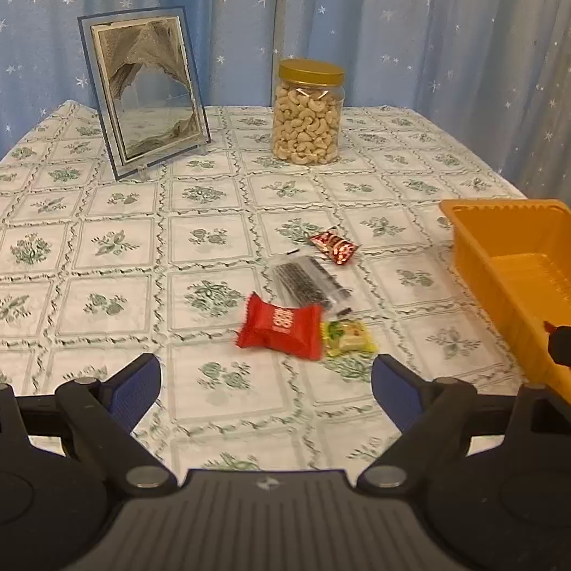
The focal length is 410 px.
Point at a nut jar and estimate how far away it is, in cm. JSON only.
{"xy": [309, 95], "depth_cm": 51.5}
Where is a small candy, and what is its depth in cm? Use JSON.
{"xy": [291, 330], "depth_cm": 30.7}
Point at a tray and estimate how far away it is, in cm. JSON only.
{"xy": [529, 259], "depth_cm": 42.9}
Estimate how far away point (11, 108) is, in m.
0.705
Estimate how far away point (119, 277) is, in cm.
37.2
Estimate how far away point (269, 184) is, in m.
0.513
